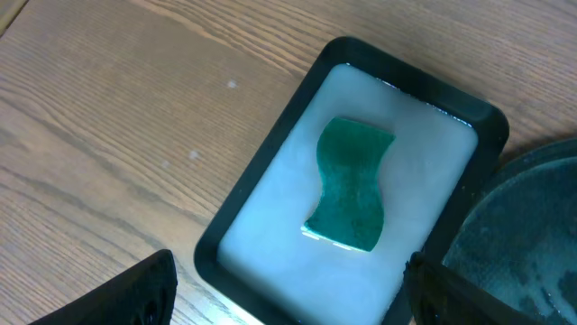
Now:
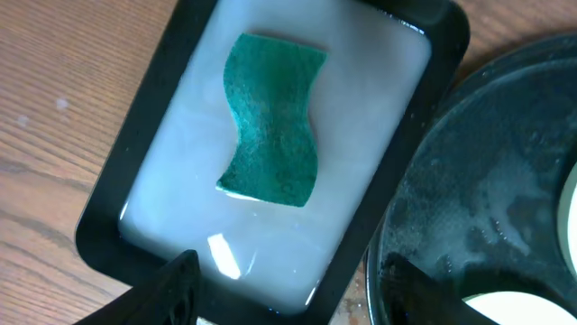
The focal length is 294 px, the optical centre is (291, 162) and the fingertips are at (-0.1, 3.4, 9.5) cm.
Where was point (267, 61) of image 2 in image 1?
[350, 138]
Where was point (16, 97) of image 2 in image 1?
[164, 148]
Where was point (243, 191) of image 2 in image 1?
[324, 233]
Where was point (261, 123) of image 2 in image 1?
[342, 181]
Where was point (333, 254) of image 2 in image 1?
[391, 300]
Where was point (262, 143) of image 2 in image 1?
[342, 197]
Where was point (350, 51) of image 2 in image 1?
[412, 135]
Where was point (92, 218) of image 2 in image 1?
[205, 240]
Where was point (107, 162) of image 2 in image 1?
[226, 199]
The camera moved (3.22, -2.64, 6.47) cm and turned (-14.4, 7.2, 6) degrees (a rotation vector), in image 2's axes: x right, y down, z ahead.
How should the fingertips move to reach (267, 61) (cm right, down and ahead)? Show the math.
Same point in image 1: (350, 138)
Lens distortion: small
Without the rotation = (350, 138) rotated by (14.4, -7.2, -6) degrees = (308, 57)
Shift in x = 308 - 267 = 41 px
Pixels from centre = 308 - 291 = 17 px
Depth = (focal length · move right - pixels from centre · move ahead) / shift = (294 · 3.22 - 17 · 6.47) / 41 = (946.68 - 109.99) / 41 = 836.69 / 41 = 20.4 cm
Right of the camera = (x - centre x) · depth / focal length = (267 - 291) · 20.4 / 294 = -1.7 cm
Down from the camera = (y - centre y) · depth / focal length = (61 - 162) · 20.4 / 294 = -7.0 cm
Offset = (right, down, depth) - fingertips = (-1.7, -7.0, 20.4) - (-0.1, 3.4, 9.5) = (-1.6, -10.4, 10.9) cm
Is that point where the fingertips would close? no
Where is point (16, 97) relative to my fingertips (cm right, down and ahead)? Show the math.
Same point in image 1: (164, 148)
Lens distortion: small
Without the rotation = (164, 148) rotated by (14.4, -7.2, -6) degrees = (106, 85)
Shift in x = 106 - 16 = 90 px
Pixels from centre = 106 - 291 = -185 px
Depth = (focal length · move right - pixels from centre · move ahead) / shift = (294 · 3.22 - (-185) · 6.47) / 90 = (946.68 - (-1196.95)) / 90 = 2143.63 / 90 = 23.8 cm
Right of the camera ≈ -22.6 cm
Down from the camera ≈ -5.3 cm
Offset = (right, down, depth) - fingertips = (-22.6, -5.3, 23.8) - (-0.1, 3.4, 9.5) = (-22.5, -8.7, 14.3) cm
Is that point where the fingertips would close? no
